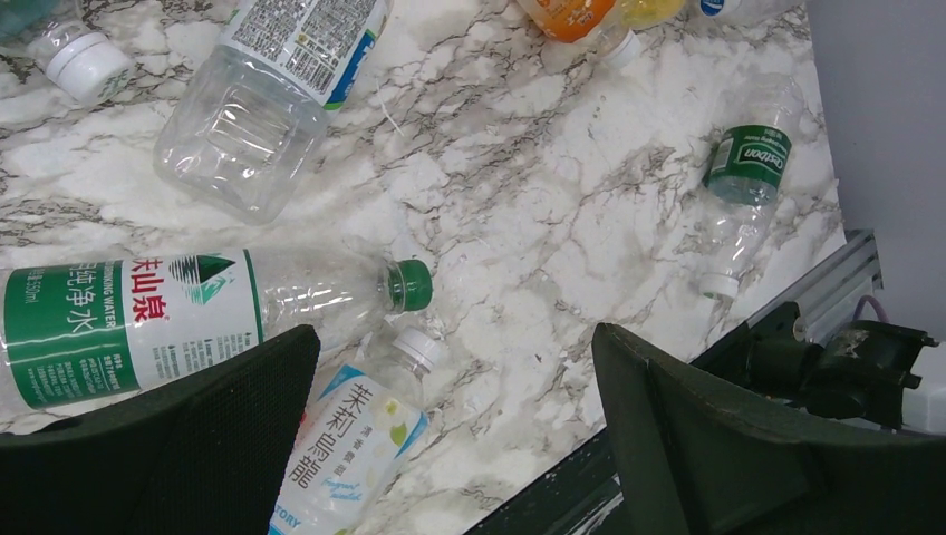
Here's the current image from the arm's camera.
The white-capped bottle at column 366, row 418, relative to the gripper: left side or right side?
left
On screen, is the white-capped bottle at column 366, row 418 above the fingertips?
no
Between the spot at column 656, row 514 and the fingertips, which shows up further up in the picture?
the fingertips
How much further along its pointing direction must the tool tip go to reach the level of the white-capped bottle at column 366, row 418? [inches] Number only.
1.1
